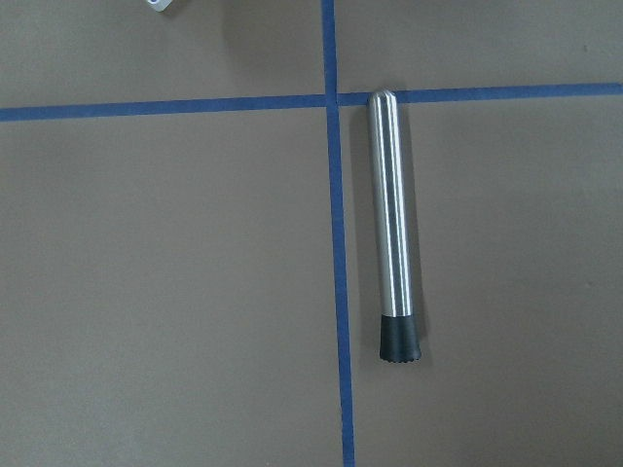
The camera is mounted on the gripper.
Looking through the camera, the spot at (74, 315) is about 0.360m away.
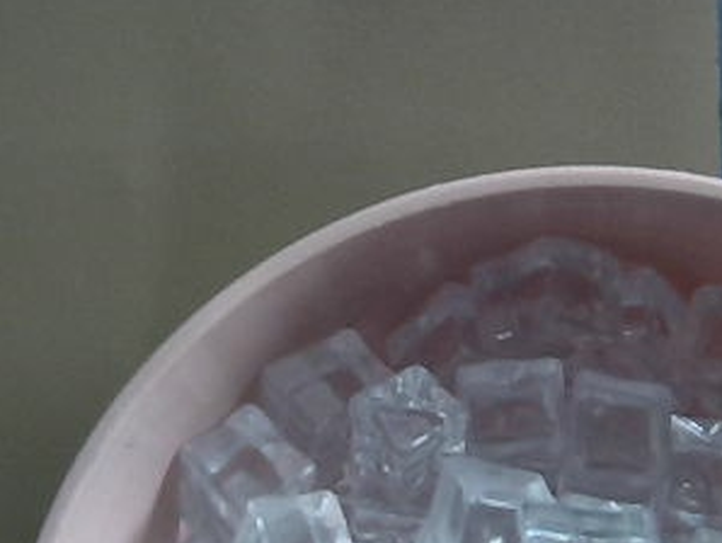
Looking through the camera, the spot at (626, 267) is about 0.235m away.
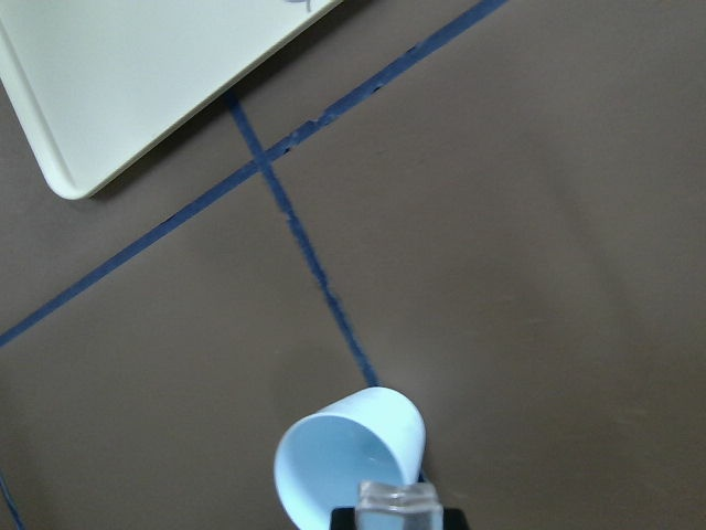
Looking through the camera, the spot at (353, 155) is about 0.343m away.
